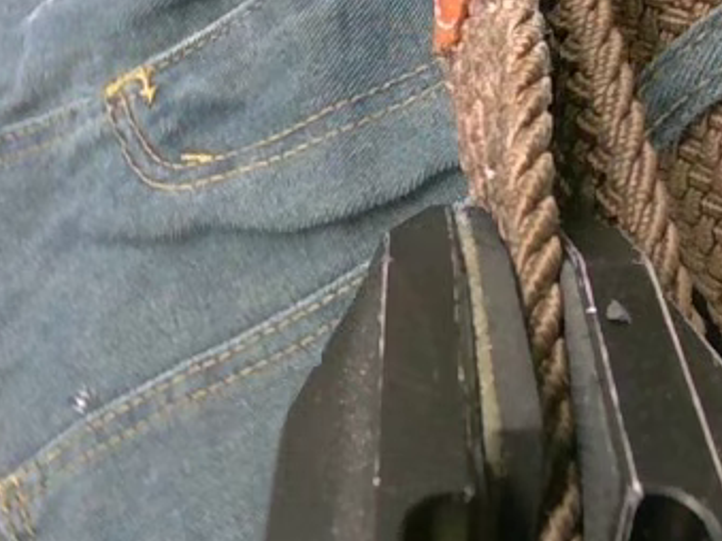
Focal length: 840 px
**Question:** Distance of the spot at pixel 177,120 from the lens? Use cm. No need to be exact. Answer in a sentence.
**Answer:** The distance between the lens and the spot at pixel 177,120 is 17 centimeters.

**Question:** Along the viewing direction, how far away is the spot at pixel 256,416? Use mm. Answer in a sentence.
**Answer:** The estimated depth of the spot at pixel 256,416 from the camera is 163 millimeters.

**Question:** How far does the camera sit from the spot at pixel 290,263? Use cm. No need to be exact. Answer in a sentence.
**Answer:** The depth of the spot at pixel 290,263 is 16 centimeters.

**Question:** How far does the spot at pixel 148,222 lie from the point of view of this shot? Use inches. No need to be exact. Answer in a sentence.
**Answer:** The distance from the camera to the spot at pixel 148,222 is 7 inches.

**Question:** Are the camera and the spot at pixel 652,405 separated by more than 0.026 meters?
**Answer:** Yes.

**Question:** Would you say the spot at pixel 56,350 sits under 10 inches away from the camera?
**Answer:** Yes.

